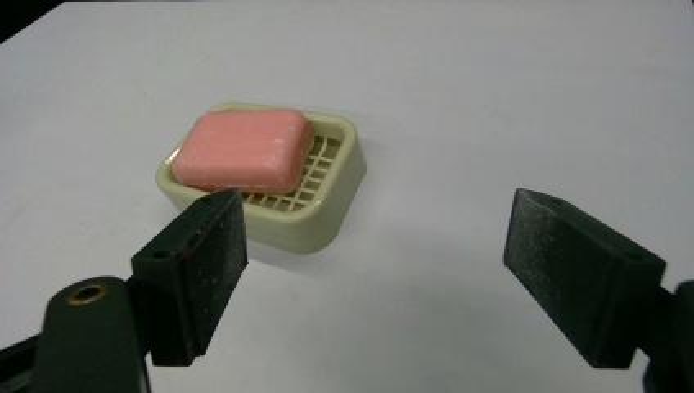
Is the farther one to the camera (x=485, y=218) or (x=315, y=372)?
(x=485, y=218)

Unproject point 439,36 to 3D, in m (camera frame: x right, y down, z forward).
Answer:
(0.083, -0.143, 0.317)

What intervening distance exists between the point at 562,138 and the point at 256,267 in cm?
21.0

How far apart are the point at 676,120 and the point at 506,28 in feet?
0.482

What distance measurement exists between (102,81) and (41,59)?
0.451 feet

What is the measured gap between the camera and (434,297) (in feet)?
0.603

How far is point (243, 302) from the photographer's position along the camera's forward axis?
201 mm

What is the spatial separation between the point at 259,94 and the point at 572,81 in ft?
0.815

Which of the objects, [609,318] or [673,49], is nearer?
[609,318]

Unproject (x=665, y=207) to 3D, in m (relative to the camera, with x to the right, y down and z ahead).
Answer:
(0.172, 0.006, 0.191)

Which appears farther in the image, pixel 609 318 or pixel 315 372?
pixel 315 372

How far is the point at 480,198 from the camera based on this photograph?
0.699 ft

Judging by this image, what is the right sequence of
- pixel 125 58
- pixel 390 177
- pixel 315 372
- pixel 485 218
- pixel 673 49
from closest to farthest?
pixel 315 372 < pixel 485 218 < pixel 390 177 < pixel 673 49 < pixel 125 58

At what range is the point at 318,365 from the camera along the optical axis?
0.572 feet

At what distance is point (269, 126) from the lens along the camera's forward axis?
0.216m

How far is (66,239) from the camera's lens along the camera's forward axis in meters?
0.255

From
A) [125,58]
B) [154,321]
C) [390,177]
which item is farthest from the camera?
[125,58]

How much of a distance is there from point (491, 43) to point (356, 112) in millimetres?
133

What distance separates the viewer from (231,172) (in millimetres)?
207

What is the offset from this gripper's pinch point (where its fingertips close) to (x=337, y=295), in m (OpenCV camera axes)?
(-0.013, 0.047, 0.081)

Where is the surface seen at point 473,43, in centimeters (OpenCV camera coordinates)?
(10.9, -13.1, 30.4)

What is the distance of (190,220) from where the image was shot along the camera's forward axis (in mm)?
80

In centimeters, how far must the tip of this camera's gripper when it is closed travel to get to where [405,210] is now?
10.8

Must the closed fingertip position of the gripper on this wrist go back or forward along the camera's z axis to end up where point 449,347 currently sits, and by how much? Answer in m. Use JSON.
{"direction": "forward", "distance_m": 0.056}

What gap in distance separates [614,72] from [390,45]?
0.574 feet

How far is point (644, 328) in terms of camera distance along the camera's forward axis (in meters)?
0.067

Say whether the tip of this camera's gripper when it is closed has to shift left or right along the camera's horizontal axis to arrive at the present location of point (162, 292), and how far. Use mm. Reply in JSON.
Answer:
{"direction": "left", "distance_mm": 43}
